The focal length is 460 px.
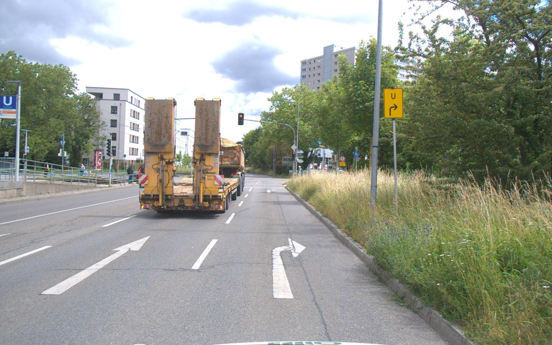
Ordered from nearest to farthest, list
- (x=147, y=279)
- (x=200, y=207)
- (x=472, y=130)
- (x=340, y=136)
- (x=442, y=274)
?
1. (x=442, y=274)
2. (x=147, y=279)
3. (x=472, y=130)
4. (x=200, y=207)
5. (x=340, y=136)

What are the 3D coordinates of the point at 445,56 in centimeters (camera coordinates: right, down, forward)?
(398, -259, 1118)

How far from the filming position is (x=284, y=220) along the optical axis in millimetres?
14028

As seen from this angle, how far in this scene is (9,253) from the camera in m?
8.18

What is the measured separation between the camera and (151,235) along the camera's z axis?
1064cm

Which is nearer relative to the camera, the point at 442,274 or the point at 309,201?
the point at 442,274

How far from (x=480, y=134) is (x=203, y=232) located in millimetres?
6721

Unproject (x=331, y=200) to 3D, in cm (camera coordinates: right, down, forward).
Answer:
(147, 85, 1343)

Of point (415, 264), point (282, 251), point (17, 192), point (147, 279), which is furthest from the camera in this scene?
point (17, 192)

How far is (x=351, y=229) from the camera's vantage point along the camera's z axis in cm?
988

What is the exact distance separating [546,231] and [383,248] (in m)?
2.04

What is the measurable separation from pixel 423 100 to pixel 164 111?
7.35 metres

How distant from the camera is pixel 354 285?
20.9 feet

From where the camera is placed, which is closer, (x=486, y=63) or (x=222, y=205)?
(x=486, y=63)

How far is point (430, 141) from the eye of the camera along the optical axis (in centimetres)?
1357

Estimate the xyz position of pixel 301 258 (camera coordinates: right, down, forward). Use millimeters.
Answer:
(364, 1502, 8237)

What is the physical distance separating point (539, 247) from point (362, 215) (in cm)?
488

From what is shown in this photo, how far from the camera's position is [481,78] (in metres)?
11.8

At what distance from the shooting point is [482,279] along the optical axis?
14.1 feet

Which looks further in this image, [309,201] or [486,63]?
[309,201]

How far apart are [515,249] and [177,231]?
8236 millimetres

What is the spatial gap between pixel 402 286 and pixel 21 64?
7928cm

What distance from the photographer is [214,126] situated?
13.8 metres
